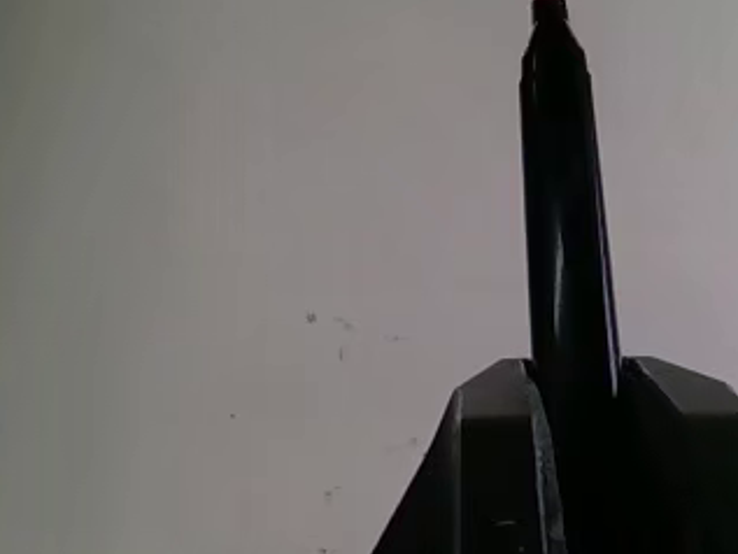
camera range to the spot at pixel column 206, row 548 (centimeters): 17.2
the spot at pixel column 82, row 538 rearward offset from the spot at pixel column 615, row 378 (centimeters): 7.9
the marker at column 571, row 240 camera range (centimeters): 9.8
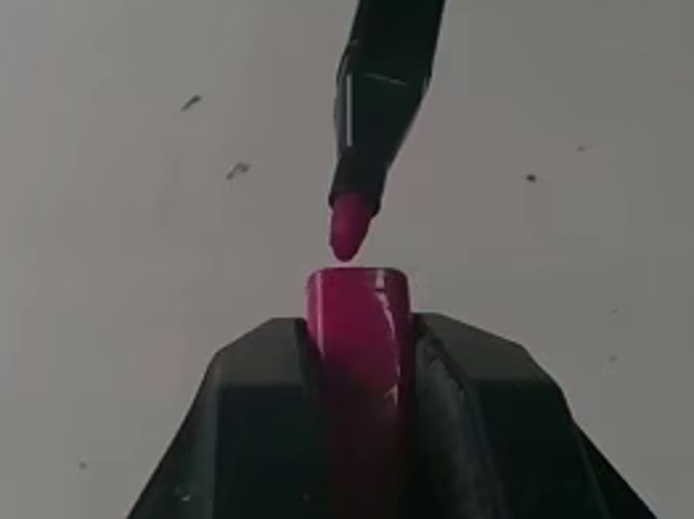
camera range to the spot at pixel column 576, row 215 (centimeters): 20.5
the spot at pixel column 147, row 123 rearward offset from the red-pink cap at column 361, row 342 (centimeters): 14.8
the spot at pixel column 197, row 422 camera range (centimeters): 7.7
